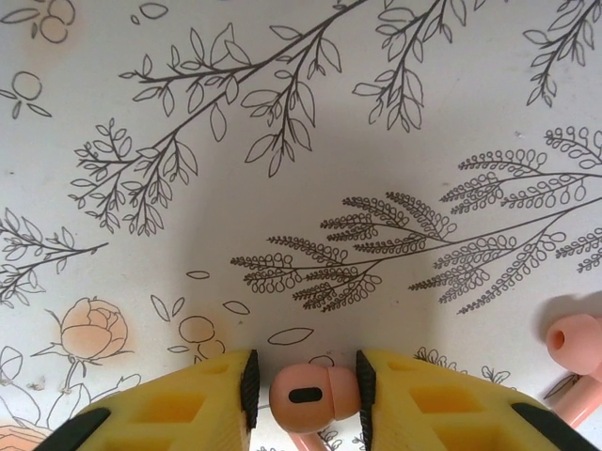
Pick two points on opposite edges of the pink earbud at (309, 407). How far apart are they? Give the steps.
True size ~ 2.1 cm
Edges: (271, 407), (358, 407)
Size in pixels = 358 - 271 = 87 px
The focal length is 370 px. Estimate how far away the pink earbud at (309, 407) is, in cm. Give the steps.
Depth = focal length * true size / size in pixels = 370 * 2.1 / 87 = 8.9 cm
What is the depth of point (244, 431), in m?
0.076
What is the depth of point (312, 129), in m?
0.076
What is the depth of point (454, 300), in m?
0.087
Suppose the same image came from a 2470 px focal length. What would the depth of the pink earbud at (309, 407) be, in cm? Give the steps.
Depth = focal length * true size / size in pixels = 2470 * 2.1 / 87 = 59.6 cm
